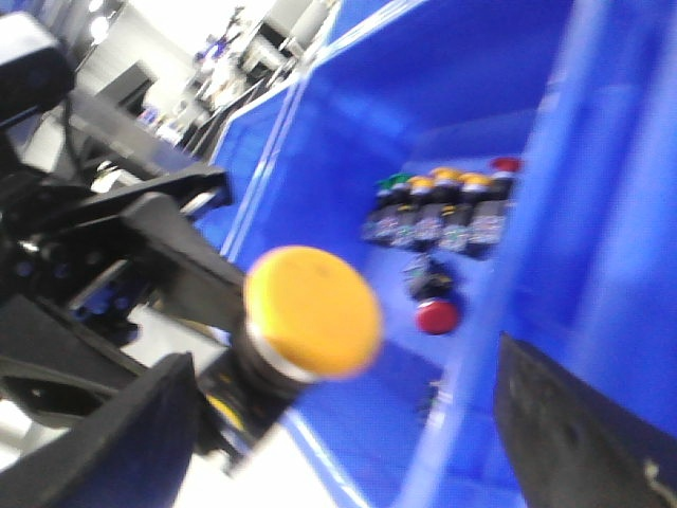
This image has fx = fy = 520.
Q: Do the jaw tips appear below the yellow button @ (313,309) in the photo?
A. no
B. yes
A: B
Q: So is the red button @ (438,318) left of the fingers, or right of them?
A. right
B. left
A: A
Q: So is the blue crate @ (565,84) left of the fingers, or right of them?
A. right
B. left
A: A
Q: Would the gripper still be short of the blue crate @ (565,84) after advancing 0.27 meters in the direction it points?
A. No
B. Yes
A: A
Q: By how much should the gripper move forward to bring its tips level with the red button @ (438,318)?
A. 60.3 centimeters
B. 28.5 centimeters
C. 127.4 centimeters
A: B
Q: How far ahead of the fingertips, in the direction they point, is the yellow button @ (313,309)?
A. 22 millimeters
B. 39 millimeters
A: A
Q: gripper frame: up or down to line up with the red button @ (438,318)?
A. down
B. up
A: A
